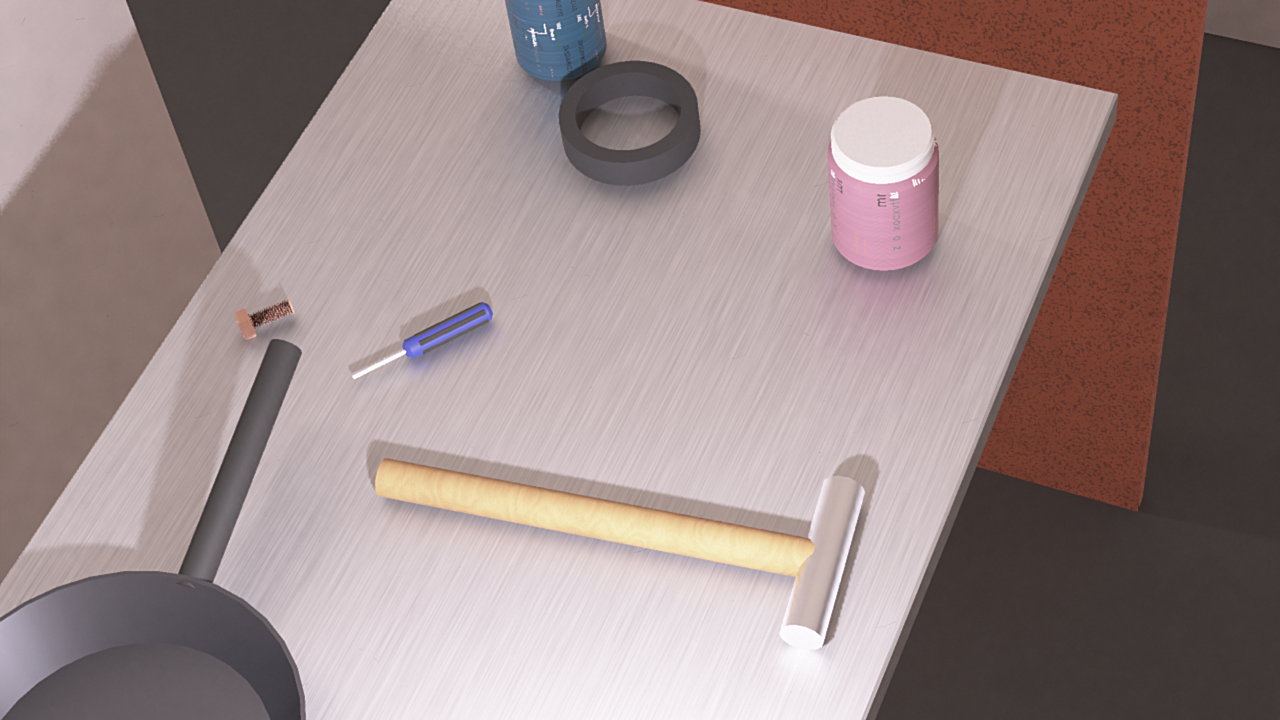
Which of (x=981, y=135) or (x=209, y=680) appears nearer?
(x=209, y=680)

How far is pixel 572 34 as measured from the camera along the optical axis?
1.644 m

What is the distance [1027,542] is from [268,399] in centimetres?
119.5

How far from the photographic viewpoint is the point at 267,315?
155.7 cm

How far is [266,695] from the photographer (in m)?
1.378

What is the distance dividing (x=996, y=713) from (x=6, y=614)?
1.206 metres

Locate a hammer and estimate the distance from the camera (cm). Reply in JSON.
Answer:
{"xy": [661, 531], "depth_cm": 140.7}

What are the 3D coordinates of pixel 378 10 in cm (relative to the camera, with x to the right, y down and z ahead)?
(-34.8, -46.5, 303.9)

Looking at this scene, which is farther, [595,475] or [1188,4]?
[1188,4]

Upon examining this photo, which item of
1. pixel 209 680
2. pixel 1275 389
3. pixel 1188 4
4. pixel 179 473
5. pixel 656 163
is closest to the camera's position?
pixel 209 680

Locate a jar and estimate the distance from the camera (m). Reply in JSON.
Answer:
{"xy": [884, 183], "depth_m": 1.476}

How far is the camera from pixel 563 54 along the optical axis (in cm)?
165.6

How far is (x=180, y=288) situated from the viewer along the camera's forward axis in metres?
2.263

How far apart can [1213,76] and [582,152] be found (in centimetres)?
143.7

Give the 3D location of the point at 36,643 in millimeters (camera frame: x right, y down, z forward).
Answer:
(-370, 174, 1402)

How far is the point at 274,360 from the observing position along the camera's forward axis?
4.778ft

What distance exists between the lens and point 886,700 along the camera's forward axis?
7.669 feet

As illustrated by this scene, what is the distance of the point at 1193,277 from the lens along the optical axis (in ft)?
8.629

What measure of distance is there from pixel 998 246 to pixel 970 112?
126mm
